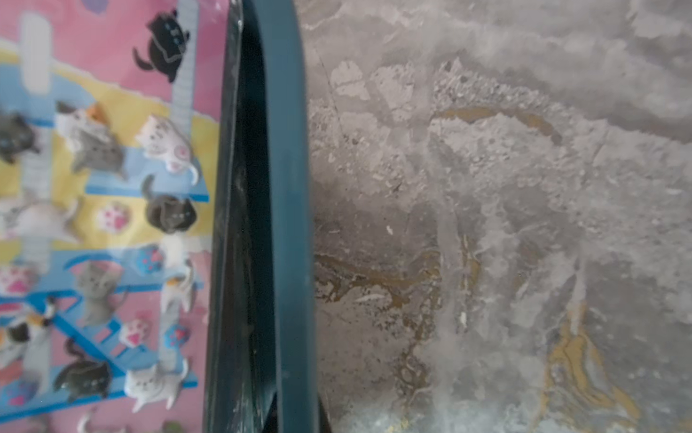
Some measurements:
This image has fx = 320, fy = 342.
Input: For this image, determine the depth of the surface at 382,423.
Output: Depth: 120 millimeters.
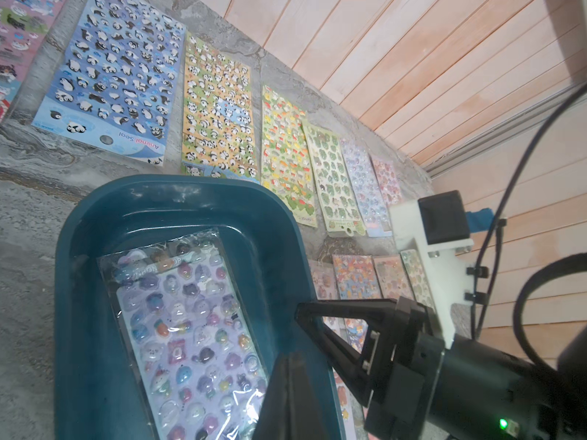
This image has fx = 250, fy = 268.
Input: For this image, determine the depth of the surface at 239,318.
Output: Depth: 227 millimeters.
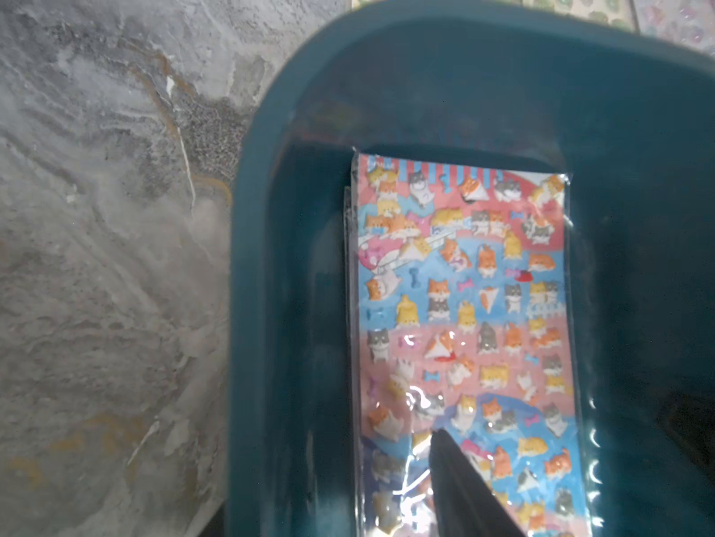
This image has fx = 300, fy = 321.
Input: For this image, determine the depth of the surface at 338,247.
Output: Depth: 124 millimeters.
